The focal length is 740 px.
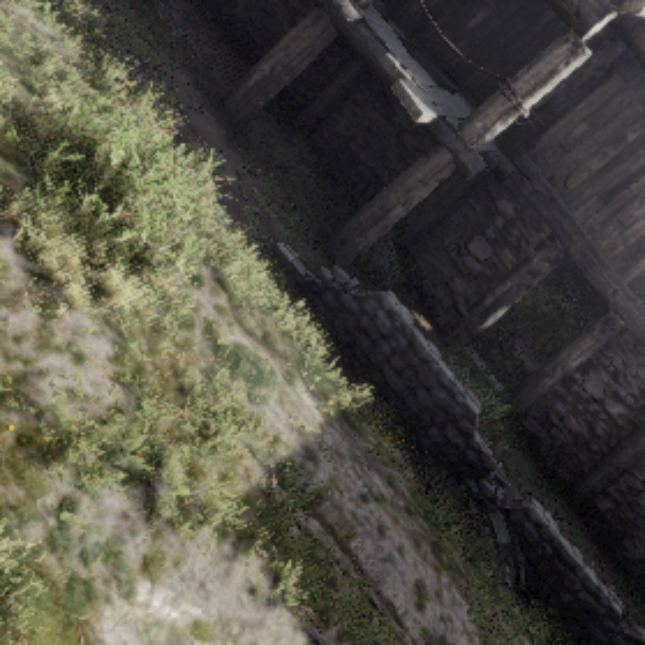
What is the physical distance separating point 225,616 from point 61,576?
1.09 m

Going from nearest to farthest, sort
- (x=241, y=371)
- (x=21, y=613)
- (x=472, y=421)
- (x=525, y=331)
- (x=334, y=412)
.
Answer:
1. (x=21, y=613)
2. (x=241, y=371)
3. (x=334, y=412)
4. (x=472, y=421)
5. (x=525, y=331)

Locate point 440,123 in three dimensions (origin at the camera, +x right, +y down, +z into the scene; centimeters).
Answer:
(153, -248, 928)

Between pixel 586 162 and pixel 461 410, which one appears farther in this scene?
pixel 586 162

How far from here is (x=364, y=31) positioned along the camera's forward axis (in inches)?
375

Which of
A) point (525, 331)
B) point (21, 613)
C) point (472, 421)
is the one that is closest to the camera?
point (21, 613)

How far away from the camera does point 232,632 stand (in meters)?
4.75

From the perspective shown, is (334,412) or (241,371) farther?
(334,412)

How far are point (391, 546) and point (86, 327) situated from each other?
10.6ft

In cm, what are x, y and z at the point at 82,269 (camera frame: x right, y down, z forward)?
(-177, -39, 601)

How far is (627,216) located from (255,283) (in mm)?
6108

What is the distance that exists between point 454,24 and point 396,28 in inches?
49.8

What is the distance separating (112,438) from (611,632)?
6.49 meters

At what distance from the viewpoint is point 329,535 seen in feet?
20.1

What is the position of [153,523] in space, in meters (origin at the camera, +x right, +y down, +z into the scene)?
(-1.02, 1.28, 4.84)

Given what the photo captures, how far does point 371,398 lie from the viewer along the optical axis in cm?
791

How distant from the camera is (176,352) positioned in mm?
6150

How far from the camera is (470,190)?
1141 cm

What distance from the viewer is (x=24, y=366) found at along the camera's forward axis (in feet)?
16.3

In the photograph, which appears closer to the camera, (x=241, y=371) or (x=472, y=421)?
(x=241, y=371)

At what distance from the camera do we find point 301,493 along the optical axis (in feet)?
20.4

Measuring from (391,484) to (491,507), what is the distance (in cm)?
173

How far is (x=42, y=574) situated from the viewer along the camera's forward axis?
13.8ft
